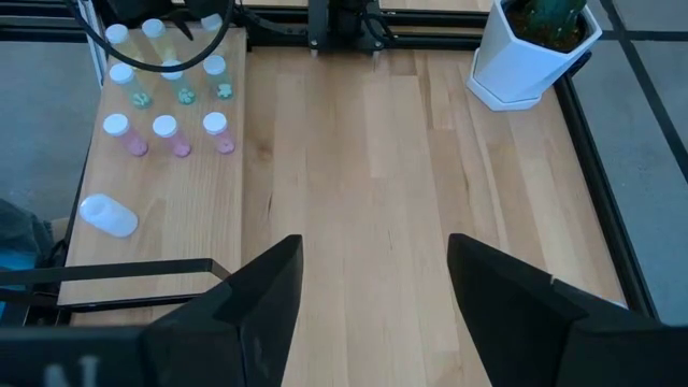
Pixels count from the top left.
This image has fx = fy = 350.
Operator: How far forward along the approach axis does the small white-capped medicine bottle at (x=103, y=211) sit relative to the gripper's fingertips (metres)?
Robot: about 0.234 metres
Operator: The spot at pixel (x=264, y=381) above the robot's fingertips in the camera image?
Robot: no
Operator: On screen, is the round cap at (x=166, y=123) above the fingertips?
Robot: yes
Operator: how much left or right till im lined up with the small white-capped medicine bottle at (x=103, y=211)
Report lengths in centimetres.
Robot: left 26.2 centimetres
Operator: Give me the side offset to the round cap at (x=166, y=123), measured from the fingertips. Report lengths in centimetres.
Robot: left 21.6 centimetres
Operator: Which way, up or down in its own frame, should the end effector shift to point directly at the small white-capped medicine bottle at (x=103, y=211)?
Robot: down
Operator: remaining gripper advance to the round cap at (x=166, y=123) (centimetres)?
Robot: about 30.7 centimetres
